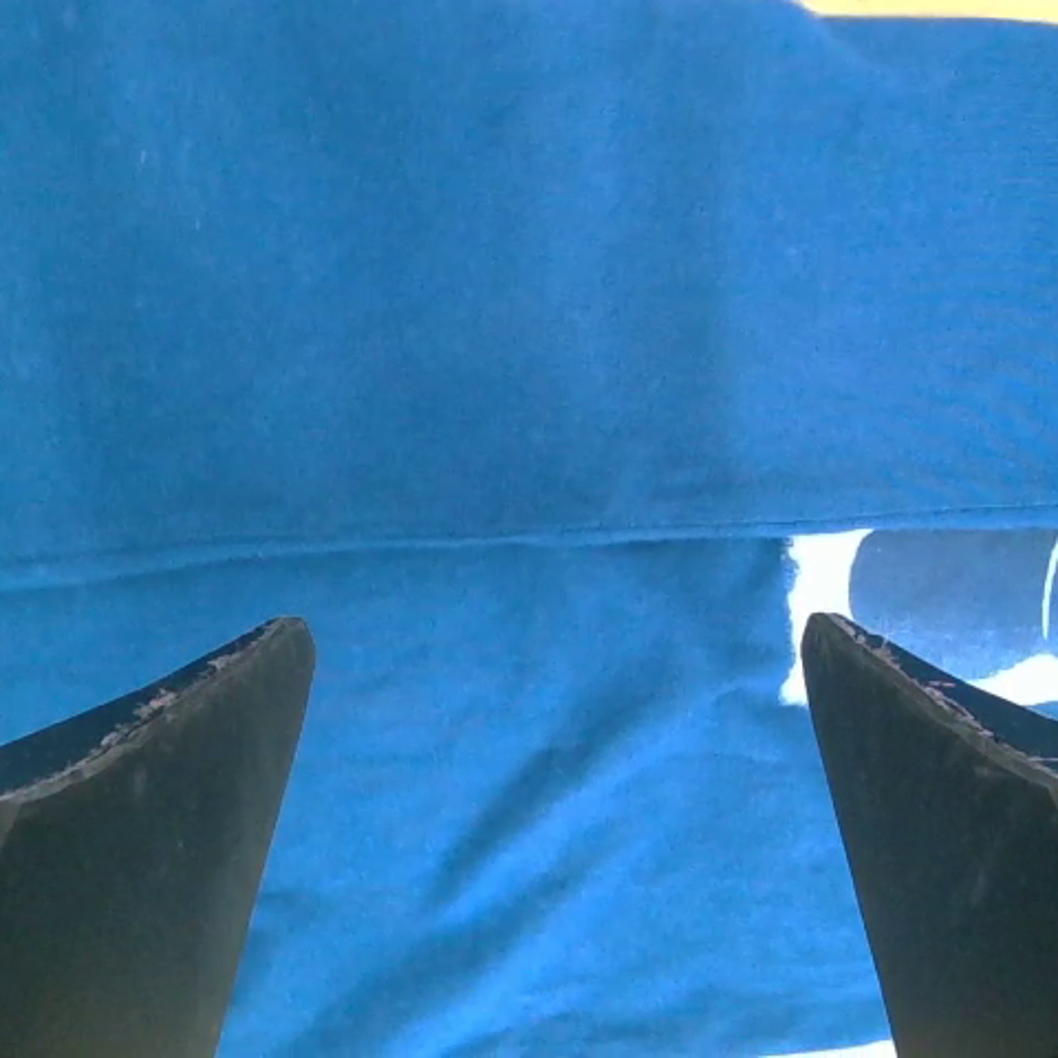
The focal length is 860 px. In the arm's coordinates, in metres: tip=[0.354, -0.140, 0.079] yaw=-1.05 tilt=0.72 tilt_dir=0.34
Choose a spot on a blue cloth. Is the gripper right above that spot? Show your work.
Blue cloth: at (258, 309)
Spot straight below the gripper: (515, 553)
Gap right in the picture: about -0.057 m
Gap up in the picture: about 0.058 m
Picture right, in the arm's axes = (cos(yaw), sin(yaw)) = (cos(-1.05), sin(-1.05)) = (0.498, -0.867)
Picture up, in the arm's axes = (-sin(yaw), cos(yaw)) = (0.867, 0.498)
Move = gap right * picture right + gap up * picture up = -0.057 * (0.498, -0.867) + 0.058 * (0.867, 0.498) = (0.022, 0.078) m
Goal = tip + move = (0.354, -0.140) + (0.022, 0.078) = (0.376, -0.062) m
Distance to move = sqrt(0.022^2 + 0.078^2) = 0.081 m
Lined up (within 0.02 m)? 0.081 >= 0.02, so no
